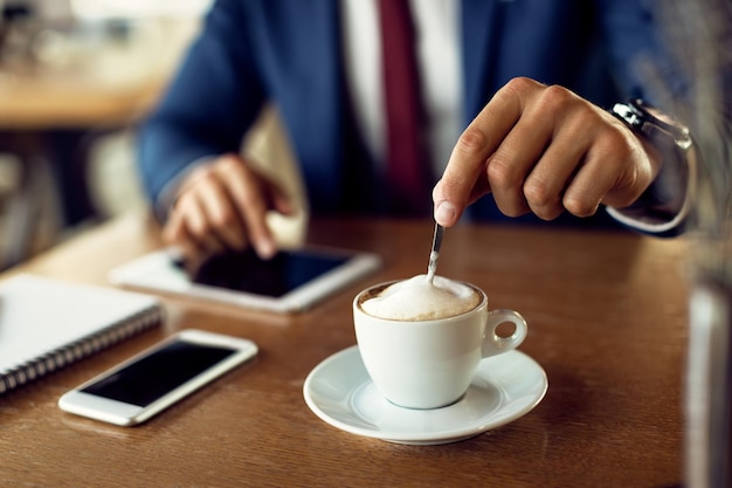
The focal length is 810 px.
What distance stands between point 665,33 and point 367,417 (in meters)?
0.36

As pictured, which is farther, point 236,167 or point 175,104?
point 175,104

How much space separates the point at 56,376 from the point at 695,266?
59cm

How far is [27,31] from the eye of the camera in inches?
143

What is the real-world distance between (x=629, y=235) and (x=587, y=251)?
96 millimetres

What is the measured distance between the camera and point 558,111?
661 millimetres

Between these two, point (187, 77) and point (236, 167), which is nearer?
point (236, 167)

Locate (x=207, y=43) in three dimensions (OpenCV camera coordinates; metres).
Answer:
(-0.30, -0.37, 1.51)

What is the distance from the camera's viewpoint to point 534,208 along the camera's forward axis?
673 mm

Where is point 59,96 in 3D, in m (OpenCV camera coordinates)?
(-1.03, -0.49, 2.71)

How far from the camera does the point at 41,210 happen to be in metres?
3.15

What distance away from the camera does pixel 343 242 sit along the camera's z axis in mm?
1146

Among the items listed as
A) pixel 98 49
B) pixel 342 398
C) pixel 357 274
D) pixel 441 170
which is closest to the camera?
pixel 342 398

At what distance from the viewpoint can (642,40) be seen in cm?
125

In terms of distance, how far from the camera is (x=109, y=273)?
1.04m

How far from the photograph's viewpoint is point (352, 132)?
1476 millimetres

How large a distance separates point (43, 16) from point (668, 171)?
406 centimetres

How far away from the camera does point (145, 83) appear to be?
2.86 meters

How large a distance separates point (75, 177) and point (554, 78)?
199cm

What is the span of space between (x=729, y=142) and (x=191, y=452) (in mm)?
419

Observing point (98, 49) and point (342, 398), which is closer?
point (342, 398)

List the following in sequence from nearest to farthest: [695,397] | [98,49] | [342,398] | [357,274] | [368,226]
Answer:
[695,397] → [342,398] → [357,274] → [368,226] → [98,49]

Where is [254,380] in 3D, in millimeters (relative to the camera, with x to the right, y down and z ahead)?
(-98, 120, 711)
